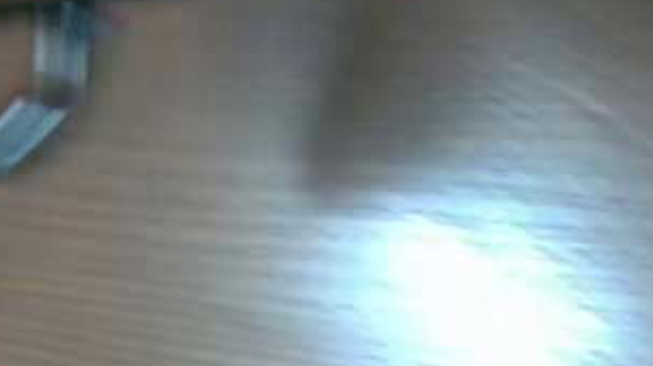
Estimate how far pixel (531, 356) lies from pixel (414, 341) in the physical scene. 23 mm
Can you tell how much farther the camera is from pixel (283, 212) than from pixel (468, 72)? 22 mm
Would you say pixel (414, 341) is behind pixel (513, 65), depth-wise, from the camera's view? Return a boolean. true
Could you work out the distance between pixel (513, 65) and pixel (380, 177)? 30 mm
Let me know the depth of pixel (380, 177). 123 mm
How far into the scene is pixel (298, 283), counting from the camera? 138 mm
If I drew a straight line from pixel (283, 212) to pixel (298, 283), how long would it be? 15 mm
